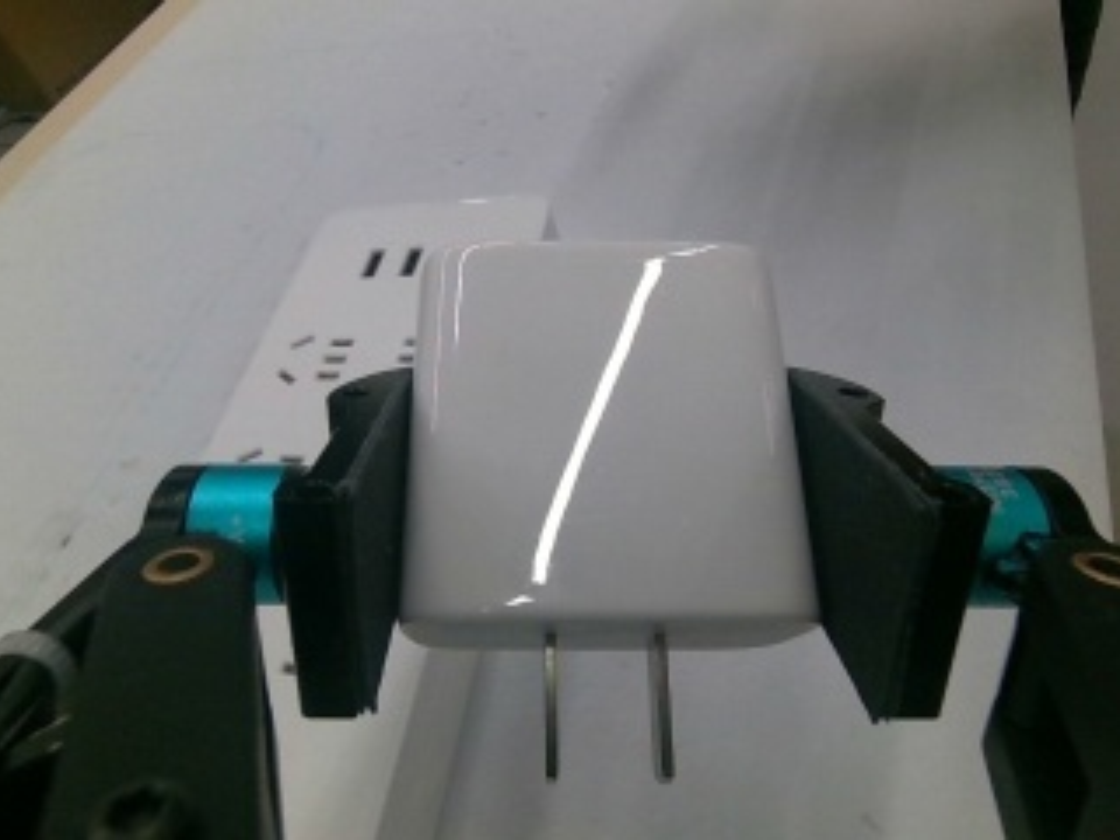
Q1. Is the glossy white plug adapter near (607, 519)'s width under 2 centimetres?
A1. Nope

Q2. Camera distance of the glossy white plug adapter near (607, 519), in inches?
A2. 3 inches

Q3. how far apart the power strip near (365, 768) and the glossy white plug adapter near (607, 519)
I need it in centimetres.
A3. 11 centimetres

